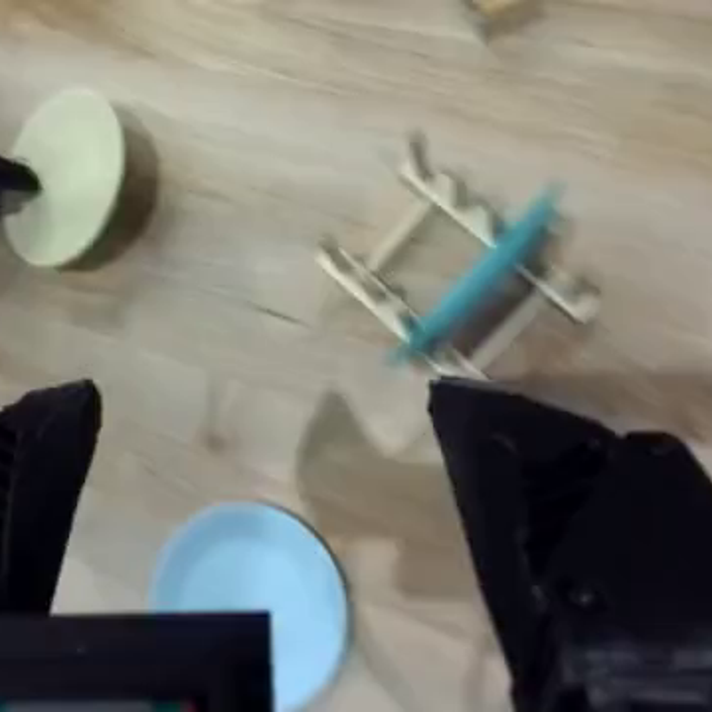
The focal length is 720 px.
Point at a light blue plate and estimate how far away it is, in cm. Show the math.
Location: (244, 562)
Endpoints: (182, 528), (341, 659)
Span in the image = √((341 - 182)² + (659 - 528)²) = 206 px
Real span ≈ 11.3 cm
Depth = focal length × real span / span in the image = 720 × 11.3 / 206 = 39.5 cm
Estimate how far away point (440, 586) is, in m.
0.388
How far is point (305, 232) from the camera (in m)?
0.432
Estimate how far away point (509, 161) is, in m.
0.405
